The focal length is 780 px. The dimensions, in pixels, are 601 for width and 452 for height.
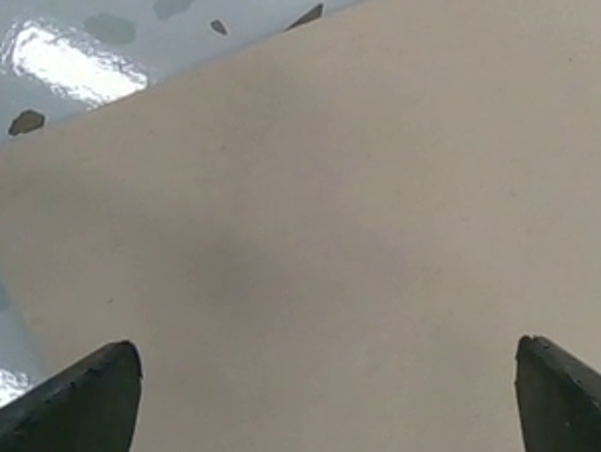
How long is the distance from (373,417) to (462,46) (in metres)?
0.119

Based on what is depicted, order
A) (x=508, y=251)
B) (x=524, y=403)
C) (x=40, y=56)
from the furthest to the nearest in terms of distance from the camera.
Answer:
(x=508, y=251) > (x=40, y=56) > (x=524, y=403)

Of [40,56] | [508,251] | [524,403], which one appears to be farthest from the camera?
[508,251]

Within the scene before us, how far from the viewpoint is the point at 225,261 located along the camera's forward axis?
0.767 ft

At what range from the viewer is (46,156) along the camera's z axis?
22.5cm

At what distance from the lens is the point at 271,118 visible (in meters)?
0.234

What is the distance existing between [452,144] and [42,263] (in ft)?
0.417

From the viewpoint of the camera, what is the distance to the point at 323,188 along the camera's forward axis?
237 mm

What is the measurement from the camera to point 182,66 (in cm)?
23.0

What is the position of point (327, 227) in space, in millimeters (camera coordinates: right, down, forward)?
(9, 1, 238)

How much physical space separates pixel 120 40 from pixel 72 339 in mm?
87

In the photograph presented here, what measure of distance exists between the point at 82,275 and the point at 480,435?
133 millimetres

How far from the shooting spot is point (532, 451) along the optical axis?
133 mm

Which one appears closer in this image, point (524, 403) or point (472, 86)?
point (524, 403)

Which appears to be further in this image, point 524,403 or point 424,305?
point 424,305

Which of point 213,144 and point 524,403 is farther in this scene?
point 213,144

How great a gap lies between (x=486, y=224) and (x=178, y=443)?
116mm

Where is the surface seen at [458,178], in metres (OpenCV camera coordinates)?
(0.050, -0.015, 0.243)

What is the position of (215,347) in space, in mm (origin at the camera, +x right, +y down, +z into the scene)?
(-25, 36, 234)

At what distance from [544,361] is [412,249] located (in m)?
0.118

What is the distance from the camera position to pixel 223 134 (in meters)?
0.232

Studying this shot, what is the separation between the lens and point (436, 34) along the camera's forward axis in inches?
9.42

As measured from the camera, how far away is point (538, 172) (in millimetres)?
246
